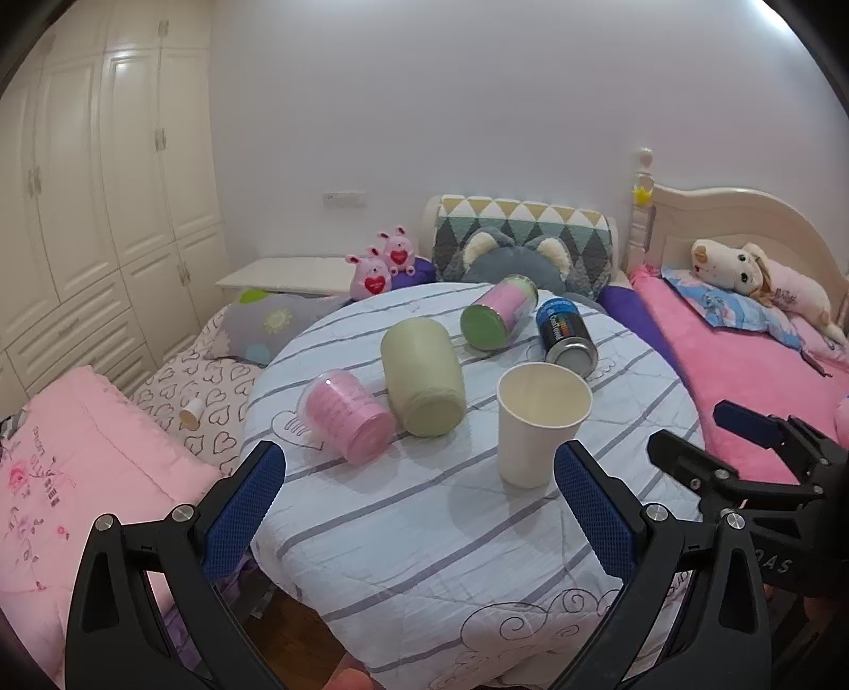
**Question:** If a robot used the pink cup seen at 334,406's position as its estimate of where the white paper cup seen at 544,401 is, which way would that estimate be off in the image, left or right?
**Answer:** left

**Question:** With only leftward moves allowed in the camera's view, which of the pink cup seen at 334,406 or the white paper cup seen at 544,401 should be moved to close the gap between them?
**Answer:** the white paper cup

